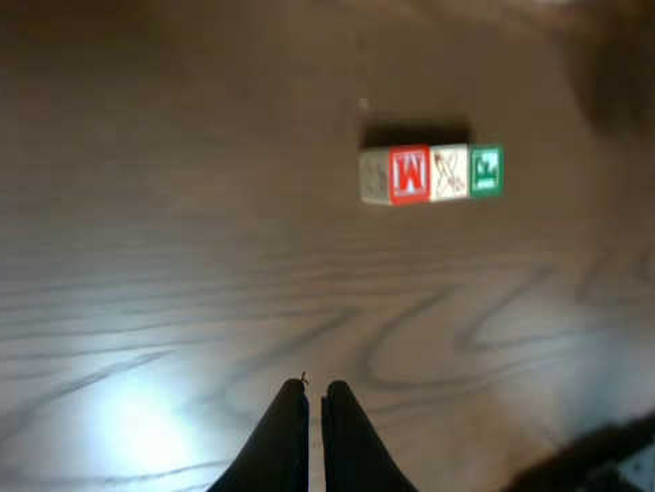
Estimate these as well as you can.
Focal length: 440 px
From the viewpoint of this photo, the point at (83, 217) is 8.0 inches away.
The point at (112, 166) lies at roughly 8.1 inches from the camera.
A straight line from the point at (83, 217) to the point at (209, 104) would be 3.2 inches long.
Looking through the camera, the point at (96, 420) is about 8.7 inches away.
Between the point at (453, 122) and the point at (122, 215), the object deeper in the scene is the point at (453, 122).
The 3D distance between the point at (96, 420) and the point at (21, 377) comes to 1.6 inches.
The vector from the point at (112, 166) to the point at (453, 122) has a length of 8.4 inches.
